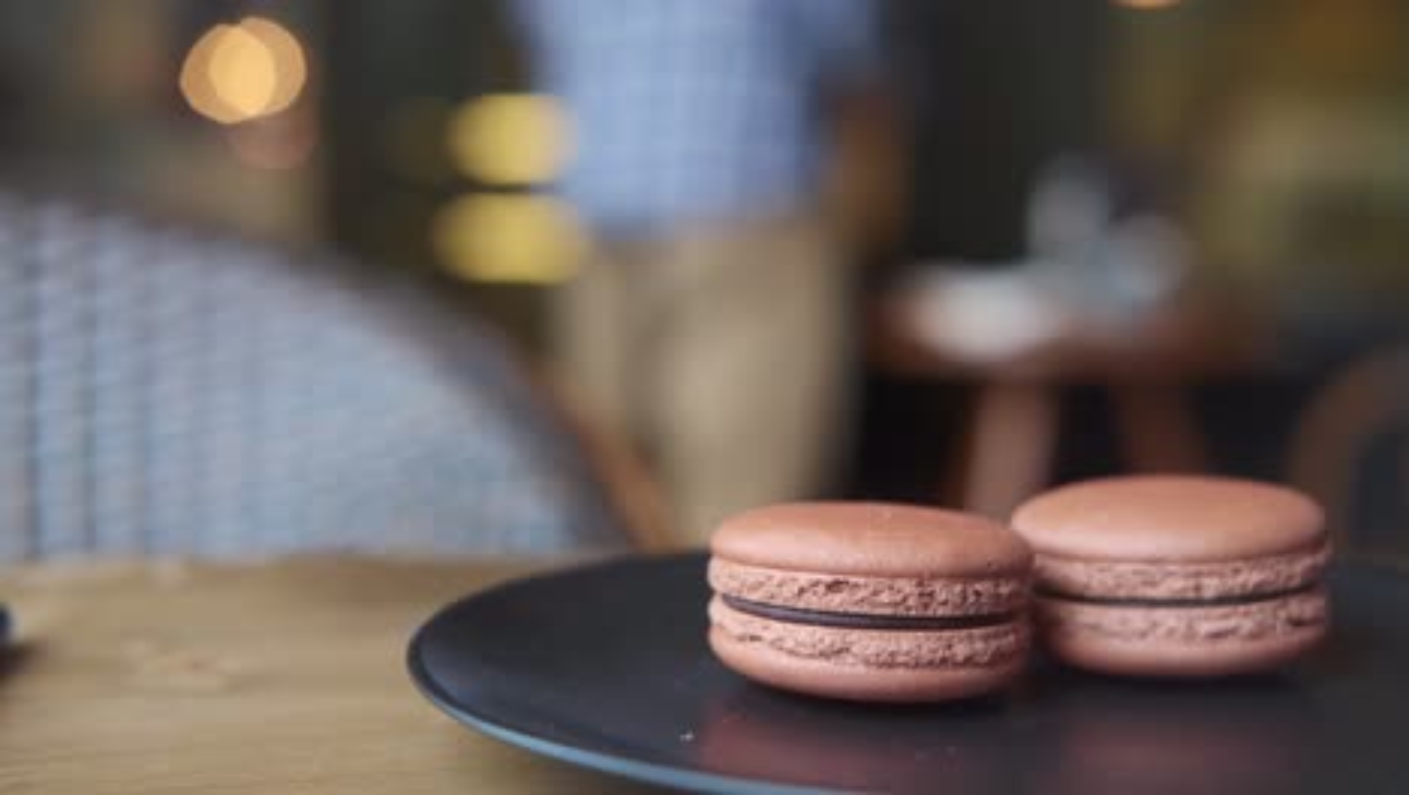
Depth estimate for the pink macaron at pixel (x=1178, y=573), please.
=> The pink macaron at pixel (x=1178, y=573) has a depth from the camera of 41.8 cm.
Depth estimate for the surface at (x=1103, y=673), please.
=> The surface at (x=1103, y=673) has a depth from the camera of 41.8 cm.
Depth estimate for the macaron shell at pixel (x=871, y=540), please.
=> The macaron shell at pixel (x=871, y=540) has a depth from the camera of 40.2 cm.
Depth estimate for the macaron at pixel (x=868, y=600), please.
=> The macaron at pixel (x=868, y=600) has a depth from the camera of 39.9 cm.
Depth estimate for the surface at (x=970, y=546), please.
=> The surface at (x=970, y=546) has a depth from the camera of 40.0 cm.
